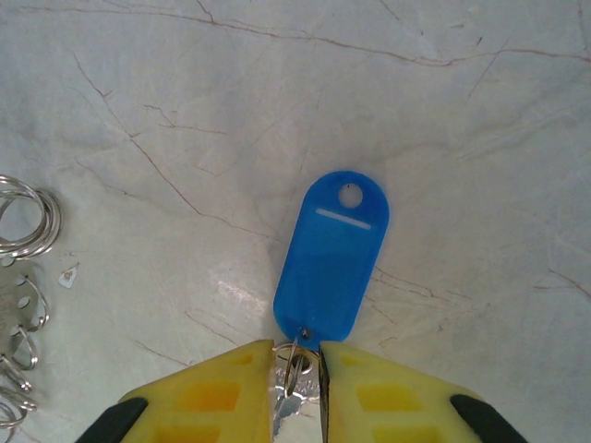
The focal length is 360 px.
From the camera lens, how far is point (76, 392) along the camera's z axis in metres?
0.127

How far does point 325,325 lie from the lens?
0.321 ft

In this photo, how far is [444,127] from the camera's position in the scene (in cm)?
8.4

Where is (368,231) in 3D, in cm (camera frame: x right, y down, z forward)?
(1.9, 0.2, 9.1)

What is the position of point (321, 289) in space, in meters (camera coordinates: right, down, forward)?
(0.008, 0.018, 0.096)

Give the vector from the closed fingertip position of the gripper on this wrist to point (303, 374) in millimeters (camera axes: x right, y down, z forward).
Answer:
(2, 8, 10)

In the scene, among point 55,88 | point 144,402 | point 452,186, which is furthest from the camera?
point 55,88

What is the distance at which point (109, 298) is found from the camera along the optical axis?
11.7 centimetres

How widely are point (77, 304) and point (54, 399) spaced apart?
0.041 meters

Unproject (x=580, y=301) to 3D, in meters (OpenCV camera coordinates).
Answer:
(0.067, 0.018, 0.083)

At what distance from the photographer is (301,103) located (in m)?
0.092

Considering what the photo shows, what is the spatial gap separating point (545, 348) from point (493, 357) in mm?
12

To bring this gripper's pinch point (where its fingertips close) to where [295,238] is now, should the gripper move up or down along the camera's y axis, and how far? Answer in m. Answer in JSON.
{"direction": "up", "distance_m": 0.031}

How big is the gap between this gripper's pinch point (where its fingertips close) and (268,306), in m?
0.017

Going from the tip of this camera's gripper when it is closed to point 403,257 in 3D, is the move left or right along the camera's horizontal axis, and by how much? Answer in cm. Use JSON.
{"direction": "right", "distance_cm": 2.7}

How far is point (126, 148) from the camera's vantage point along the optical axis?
10.6 centimetres

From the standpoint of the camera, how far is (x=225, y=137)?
0.098 metres

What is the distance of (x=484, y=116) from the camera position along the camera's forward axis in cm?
8.2

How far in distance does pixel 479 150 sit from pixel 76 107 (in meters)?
0.113

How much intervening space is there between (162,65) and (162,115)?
0.014 m

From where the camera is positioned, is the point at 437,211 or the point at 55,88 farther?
the point at 55,88

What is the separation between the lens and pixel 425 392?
65 mm

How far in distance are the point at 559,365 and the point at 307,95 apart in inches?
3.53

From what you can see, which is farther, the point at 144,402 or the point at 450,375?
the point at 450,375

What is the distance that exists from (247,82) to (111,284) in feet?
0.250

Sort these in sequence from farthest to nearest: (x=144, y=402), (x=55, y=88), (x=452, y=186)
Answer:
(x=55, y=88), (x=452, y=186), (x=144, y=402)
